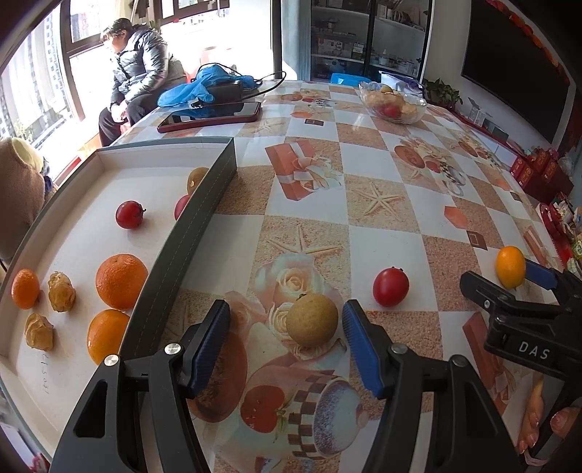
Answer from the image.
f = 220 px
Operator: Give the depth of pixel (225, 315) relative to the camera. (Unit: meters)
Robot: 0.108 m from the camera.
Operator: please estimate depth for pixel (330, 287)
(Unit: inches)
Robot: Depth: 5.2 in.
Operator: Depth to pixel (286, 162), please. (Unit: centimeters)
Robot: Depth: 20.7 cm.
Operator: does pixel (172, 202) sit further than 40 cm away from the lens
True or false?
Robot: False
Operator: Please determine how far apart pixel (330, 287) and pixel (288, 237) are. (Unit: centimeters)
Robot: Somewhere around 4.5 cm.
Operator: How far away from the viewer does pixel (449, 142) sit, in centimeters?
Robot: Roughly 28.3 cm.
